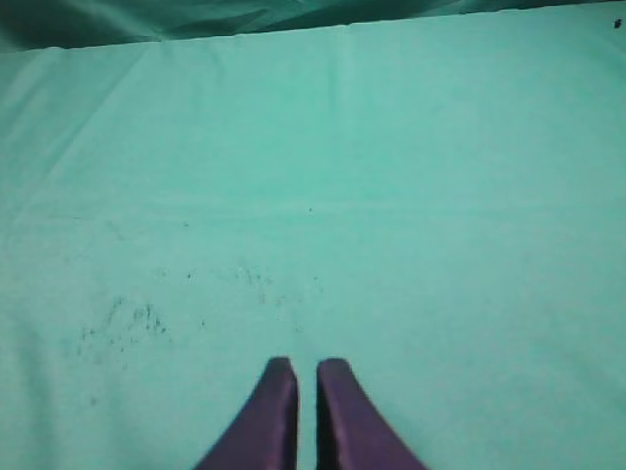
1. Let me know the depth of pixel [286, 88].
53.7 centimetres
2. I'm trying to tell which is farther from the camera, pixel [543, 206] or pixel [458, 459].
pixel [543, 206]
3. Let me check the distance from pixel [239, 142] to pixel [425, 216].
17.8 centimetres
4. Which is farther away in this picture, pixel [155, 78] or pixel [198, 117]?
pixel [155, 78]
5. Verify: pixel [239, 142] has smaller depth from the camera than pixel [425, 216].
nope
